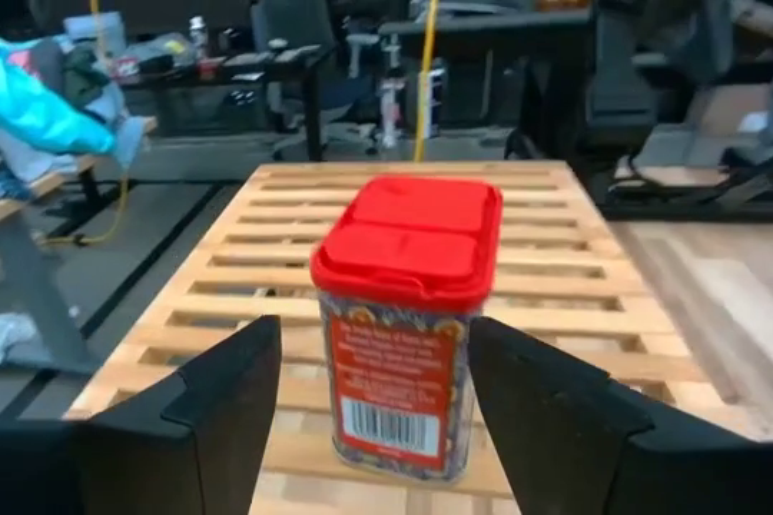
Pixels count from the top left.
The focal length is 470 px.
Depth of the red tin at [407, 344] from the viewer in cm? Round it. around 12 cm
Do I correct left or right to get aligned with the red tin? right
